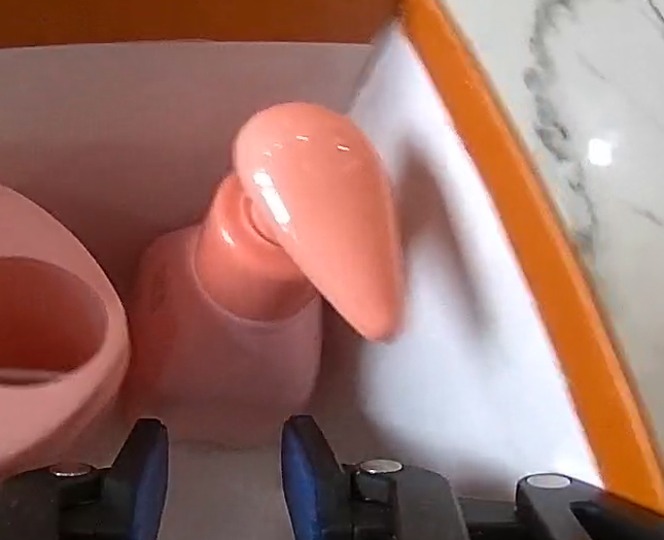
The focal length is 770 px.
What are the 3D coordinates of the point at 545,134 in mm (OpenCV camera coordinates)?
(89, -55, 306)

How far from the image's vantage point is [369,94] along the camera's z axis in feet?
0.46

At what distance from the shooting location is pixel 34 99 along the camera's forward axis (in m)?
0.12

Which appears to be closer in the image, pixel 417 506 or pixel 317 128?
pixel 417 506

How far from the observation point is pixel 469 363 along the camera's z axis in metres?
0.12

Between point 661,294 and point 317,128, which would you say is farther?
point 661,294

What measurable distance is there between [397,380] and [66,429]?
0.06 metres

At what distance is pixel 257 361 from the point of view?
0.14 m

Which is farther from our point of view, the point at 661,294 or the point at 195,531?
the point at 661,294

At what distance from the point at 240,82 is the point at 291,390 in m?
0.06

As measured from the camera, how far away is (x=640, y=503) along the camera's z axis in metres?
0.09

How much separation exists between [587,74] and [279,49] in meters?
0.25

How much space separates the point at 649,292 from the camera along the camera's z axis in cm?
28.4

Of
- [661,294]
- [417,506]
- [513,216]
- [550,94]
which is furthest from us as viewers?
[550,94]

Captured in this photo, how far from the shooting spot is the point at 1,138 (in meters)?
0.12

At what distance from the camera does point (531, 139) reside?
0.989 feet

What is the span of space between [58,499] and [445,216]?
0.07 meters

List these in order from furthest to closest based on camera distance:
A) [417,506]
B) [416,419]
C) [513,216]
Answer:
[416,419] → [513,216] → [417,506]

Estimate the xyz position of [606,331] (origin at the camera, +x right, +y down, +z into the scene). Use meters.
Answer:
(0.039, 0.009, 0.104)

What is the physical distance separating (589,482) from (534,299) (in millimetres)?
28

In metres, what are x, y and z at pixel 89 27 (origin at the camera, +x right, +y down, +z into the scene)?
(-0.038, -0.038, 0.113)

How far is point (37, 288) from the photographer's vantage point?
12.7 cm

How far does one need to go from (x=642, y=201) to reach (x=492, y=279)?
0.22 m
